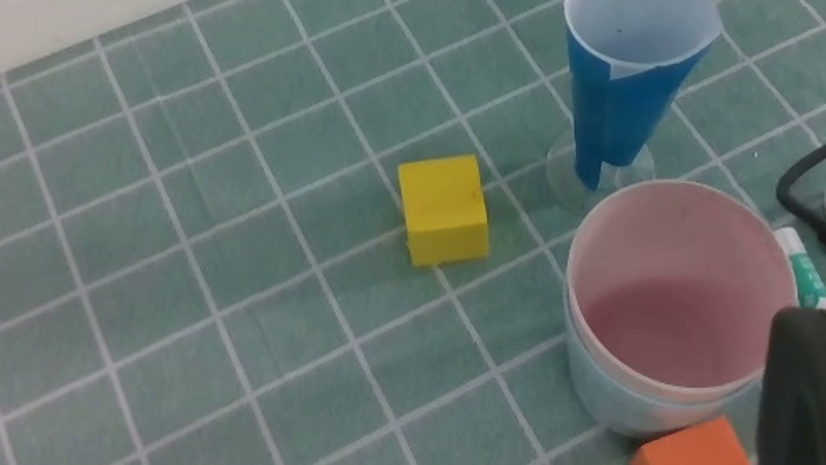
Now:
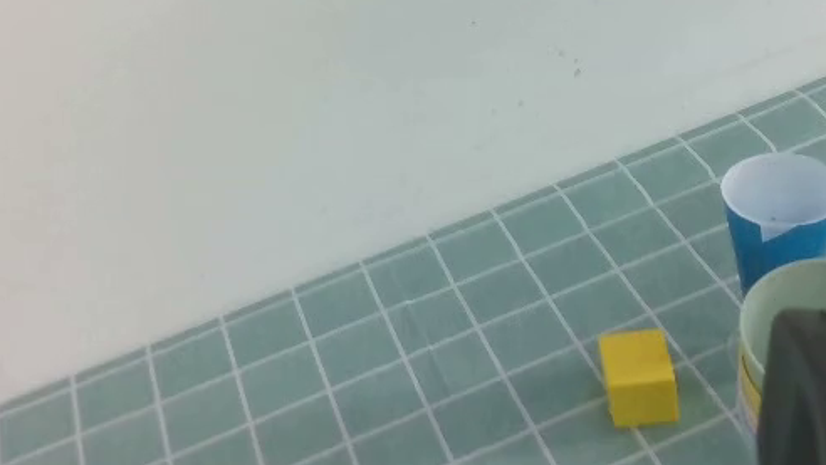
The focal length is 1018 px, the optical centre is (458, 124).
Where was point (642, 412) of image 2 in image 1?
[446, 251]
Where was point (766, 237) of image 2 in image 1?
[615, 76]
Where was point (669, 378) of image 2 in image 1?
[479, 219]
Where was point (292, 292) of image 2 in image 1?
[3, 82]
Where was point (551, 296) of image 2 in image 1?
[342, 93]
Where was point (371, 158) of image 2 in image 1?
out of view
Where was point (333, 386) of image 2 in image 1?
[61, 214]
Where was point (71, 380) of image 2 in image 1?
out of view
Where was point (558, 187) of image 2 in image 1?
out of view
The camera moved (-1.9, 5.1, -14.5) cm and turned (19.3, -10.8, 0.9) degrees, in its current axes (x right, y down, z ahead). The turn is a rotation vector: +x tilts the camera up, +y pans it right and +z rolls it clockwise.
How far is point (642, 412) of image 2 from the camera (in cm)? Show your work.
In image 1: (446, 251)
Lens distortion: small
With the camera's turn undone = (446, 251) rotated by (-19.3, 10.8, -0.9) degrees = (656, 635)
Disparity in y = 635 - 412 = 223 px
Pixels from centre = 635 - 124 = 511 px
Depth = (focal length · move down - pixels from centre · move ahead) / disparity = (1018 · 5.1 - 511 · (-14.5)) / 223 = (5191.8 - (-7409.5)) / 223 = 12601.3 / 223 = 56.5 cm
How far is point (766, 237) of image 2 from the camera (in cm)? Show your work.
In image 1: (615, 76)
Lens distortion: small
With the camera's turn undone = (615, 76) rotated by (-19.3, 10.8, -0.9) degrees = (835, 431)
Disparity in y = 431 - 237 = 194 px
Pixels from centre = 431 - 124 = 307 px
Depth = (focal length · move down - pixels from centre · move ahead) / disparity = (1018 · 5.1 - 307 · (-14.5)) / 194 = (5191.8 - (-4451.5)) / 194 = 9643.3 / 194 = 49.7 cm
